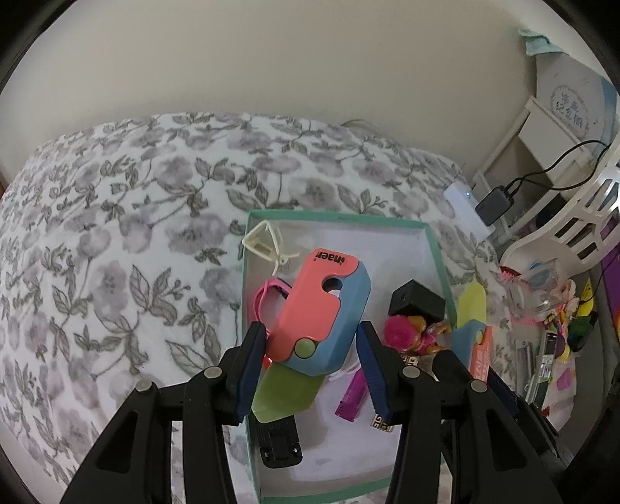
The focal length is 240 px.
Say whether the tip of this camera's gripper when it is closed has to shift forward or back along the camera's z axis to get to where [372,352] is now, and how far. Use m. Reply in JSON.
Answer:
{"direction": "back", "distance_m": 0.038}

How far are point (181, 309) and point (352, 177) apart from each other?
0.297 m

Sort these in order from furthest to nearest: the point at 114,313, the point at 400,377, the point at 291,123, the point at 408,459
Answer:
the point at 291,123 > the point at 114,313 > the point at 400,377 > the point at 408,459

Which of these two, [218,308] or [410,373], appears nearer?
[410,373]

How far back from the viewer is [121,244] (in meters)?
0.232

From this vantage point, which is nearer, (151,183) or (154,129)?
(151,183)

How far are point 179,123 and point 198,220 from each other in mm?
264

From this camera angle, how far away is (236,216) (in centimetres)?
27.8

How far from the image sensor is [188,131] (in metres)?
0.342

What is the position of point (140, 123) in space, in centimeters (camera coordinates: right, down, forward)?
(-36.0, -30.4, 34.3)

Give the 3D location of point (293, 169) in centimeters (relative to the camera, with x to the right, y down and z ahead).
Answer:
(-2.3, -14.2, 32.9)

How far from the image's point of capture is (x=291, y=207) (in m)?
0.298

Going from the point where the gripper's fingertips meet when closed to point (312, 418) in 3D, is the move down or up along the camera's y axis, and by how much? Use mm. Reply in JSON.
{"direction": "down", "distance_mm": 107}

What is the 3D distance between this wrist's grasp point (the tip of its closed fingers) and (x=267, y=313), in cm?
10.8

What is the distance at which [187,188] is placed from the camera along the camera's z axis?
0.284m

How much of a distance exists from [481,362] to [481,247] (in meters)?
0.304

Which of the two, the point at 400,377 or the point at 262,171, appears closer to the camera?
the point at 400,377

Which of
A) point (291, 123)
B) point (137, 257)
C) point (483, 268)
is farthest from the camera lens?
point (291, 123)

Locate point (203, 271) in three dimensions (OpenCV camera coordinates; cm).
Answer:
(-11.4, 0.5, 24.0)

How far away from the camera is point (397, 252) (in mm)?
293

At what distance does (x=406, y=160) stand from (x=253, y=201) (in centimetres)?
31.2

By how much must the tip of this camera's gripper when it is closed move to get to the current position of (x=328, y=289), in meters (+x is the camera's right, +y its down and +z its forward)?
(0.011, -0.022, 0.002)

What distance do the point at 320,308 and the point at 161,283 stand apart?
0.641 feet

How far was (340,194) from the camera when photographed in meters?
0.322

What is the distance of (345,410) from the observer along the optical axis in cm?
19.0

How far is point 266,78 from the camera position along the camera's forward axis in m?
0.348

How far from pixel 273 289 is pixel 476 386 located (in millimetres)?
204
